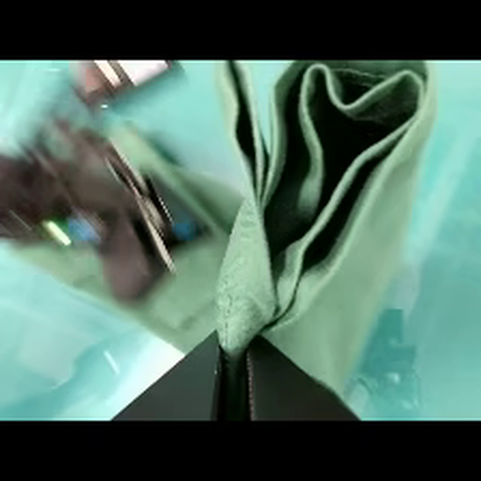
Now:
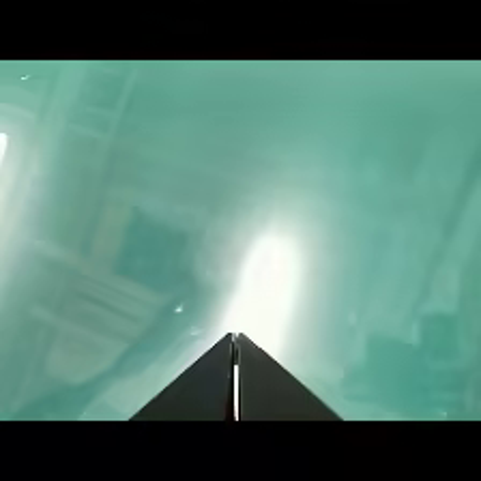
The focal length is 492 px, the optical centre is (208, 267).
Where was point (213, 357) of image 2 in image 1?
on the gripper
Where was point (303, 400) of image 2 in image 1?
on the gripper
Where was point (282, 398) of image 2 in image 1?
on the gripper
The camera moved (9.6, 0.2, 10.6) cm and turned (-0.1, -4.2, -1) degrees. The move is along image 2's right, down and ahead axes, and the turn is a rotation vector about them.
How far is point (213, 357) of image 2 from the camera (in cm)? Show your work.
Match in image 1: it moves with the camera, so can't triangulate
Estimated depth: about 14.1 cm
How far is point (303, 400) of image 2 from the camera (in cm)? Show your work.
Match in image 1: it moves with the camera, so can't triangulate
Estimated depth: about 11.2 cm
